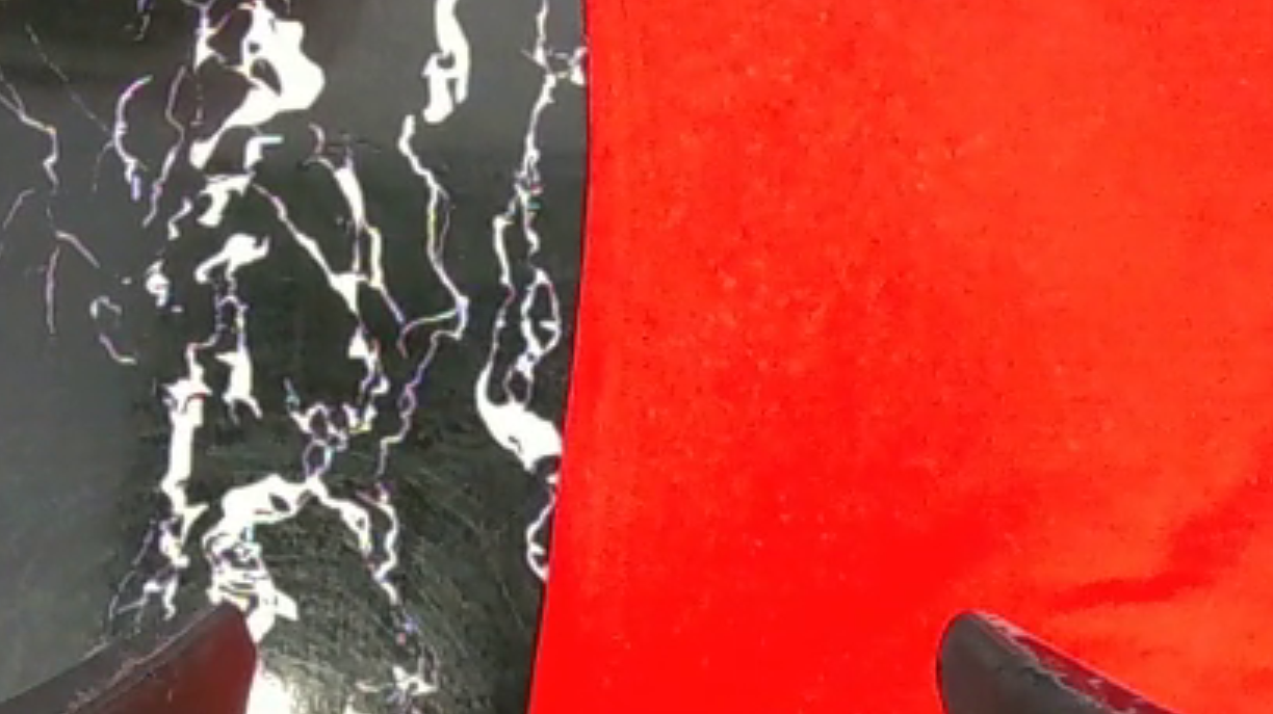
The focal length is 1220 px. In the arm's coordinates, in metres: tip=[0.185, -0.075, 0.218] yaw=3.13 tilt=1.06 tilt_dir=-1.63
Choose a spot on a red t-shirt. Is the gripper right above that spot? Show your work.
Red t-shirt: pixel (1074, 297)
Going straight down, the gripper lands at: (533, 697)
Offset right in the image ≈ 0.172 m
Offset up in the image ≈ 0.130 m
Image right, in the arm's axes = (cos(yaw), sin(yaw)) = (cos(3.13), sin(3.13)) = (-1.000, 0.012)
Image up, in the arm's axes = (-sin(yaw), cos(yaw)) = (-0.012, -1.000)
Move = offset right · image right + offset up · image up = 0.172 · (-1.000, 0.012) + 0.130 · (-0.012, -1.000) = (-0.174, -0.128) m
New position = tip + move = (0.185, -0.075) + (-0.174, -0.128) = (0.011, -0.203) m
Distance to move = √((-0.174)² + (-0.128)²) = 0.216 m
Lined up (within 0.02 m)? 0.216 ≥ 0.02, so no
